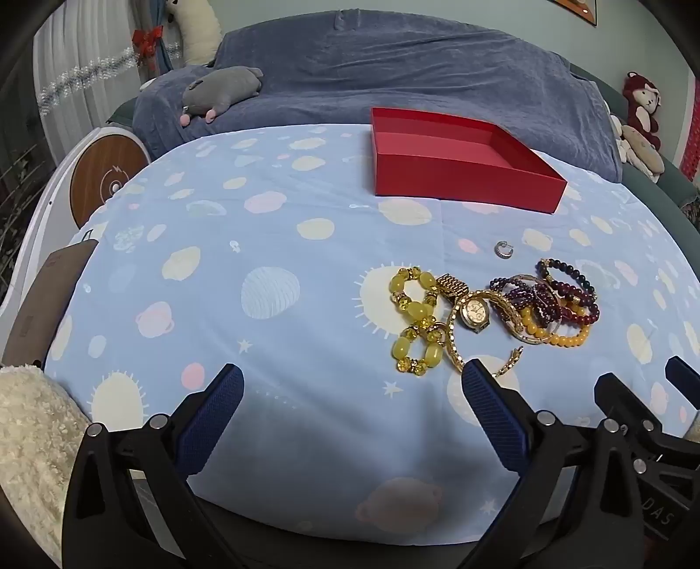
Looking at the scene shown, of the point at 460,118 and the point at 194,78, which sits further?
the point at 194,78

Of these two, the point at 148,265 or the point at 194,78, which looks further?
the point at 194,78

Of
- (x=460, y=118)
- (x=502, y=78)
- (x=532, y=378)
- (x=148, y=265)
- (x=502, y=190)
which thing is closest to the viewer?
(x=532, y=378)

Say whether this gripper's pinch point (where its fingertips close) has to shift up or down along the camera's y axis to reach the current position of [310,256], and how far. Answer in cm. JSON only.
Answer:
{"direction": "up", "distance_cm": 5.7}

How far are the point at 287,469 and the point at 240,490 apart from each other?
3.0cm

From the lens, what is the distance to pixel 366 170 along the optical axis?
1.043 ft

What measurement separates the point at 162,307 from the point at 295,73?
4.507 feet

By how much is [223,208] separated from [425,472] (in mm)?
301

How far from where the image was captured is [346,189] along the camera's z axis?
0.284 metres

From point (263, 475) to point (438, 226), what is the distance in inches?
9.36

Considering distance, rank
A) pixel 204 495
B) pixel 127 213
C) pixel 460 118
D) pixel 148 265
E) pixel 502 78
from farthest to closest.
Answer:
pixel 502 78
pixel 460 118
pixel 127 213
pixel 148 265
pixel 204 495

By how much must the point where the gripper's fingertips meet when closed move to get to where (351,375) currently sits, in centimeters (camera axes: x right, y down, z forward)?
(0.0, 1.7, 1.7)

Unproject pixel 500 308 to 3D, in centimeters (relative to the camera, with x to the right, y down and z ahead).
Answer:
(10.6, 1.7, 17.0)

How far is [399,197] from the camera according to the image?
0.272m

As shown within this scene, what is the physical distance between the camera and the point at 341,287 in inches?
7.55

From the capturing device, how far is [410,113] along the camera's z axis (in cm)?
39.2

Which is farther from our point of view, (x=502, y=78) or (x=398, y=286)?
(x=502, y=78)

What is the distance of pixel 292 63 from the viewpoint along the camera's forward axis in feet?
3.323

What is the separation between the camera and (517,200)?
25.9 cm

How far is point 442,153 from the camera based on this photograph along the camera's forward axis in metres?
0.366

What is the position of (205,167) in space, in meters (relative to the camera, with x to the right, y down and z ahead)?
(-0.236, -0.190, 0.362)

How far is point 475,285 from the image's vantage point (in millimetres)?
191

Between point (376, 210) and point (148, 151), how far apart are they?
3.934ft

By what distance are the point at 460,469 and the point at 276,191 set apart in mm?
307

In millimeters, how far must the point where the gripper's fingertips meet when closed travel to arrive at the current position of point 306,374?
35

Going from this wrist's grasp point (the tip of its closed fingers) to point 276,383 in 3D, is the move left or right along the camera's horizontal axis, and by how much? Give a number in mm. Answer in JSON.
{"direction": "left", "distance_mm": 42}

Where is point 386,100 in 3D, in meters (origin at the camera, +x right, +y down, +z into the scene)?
(0.129, -0.671, 0.813)
